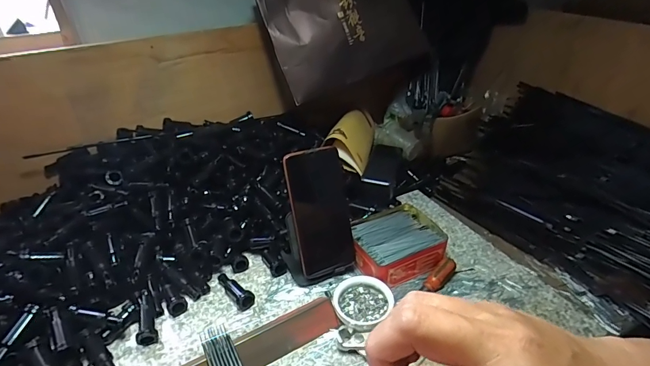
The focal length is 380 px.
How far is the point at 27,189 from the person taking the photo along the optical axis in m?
0.635

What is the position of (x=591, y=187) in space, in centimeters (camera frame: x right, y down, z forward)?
(42.4, 0.7, 60.8)

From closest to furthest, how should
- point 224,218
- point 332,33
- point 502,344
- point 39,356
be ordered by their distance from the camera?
point 502,344 → point 39,356 → point 224,218 → point 332,33

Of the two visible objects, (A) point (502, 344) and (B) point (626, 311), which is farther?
(B) point (626, 311)

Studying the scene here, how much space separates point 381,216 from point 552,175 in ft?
1.032

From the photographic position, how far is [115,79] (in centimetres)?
62.7

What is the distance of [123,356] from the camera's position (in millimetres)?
447

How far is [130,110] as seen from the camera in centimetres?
65.3

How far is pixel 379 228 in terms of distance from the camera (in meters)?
0.574

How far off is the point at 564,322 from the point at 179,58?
692 millimetres

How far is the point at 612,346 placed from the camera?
0.638 feet

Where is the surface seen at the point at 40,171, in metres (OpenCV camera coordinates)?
(-0.470, -0.019, 0.630)

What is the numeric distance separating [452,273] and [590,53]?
557 millimetres

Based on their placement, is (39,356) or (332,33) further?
(332,33)

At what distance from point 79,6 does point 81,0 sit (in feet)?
0.033

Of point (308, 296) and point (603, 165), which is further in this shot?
point (603, 165)

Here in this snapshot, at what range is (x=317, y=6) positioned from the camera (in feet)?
2.144

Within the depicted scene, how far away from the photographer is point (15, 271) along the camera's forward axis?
1.535ft

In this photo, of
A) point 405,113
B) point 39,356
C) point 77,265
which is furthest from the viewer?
point 405,113

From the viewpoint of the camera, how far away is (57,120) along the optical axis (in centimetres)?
60.9

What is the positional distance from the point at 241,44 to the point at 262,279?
1.384 feet

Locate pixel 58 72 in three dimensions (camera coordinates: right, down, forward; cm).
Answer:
(-41.0, -16.9, 58.7)

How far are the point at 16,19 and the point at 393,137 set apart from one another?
1.045 meters
